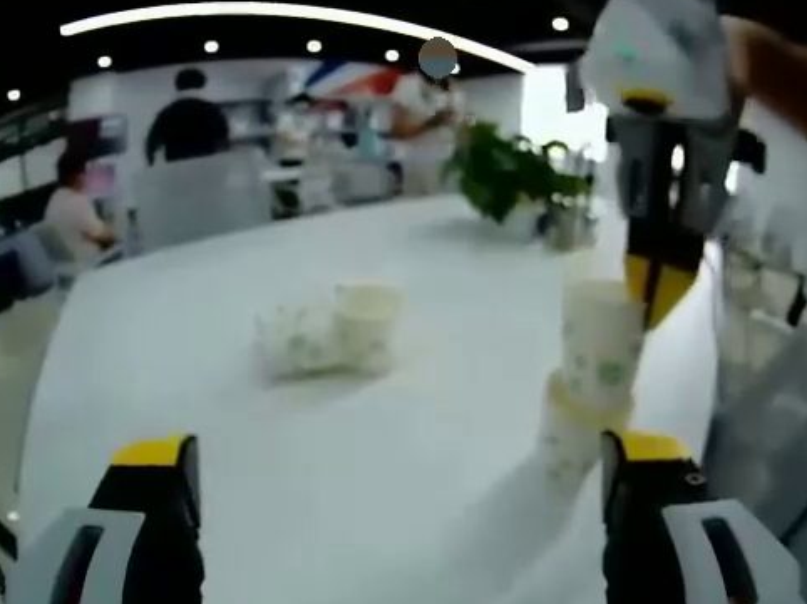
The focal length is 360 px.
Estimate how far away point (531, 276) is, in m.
0.668
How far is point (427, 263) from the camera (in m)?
0.740
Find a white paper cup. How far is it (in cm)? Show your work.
Location: (367, 308)
Opposite edges: (360, 371), (370, 284)
Size in pixels = √((370 - 360)² + (371 - 284)²) = 88 px
Actual size ≈ 10.0 cm
Depth = focal length · actual size / size in pixels = 360 · 10.0 / 88 = 40.9 cm
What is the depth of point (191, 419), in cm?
31.6
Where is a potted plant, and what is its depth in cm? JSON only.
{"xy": [506, 176], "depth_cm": 77.9}
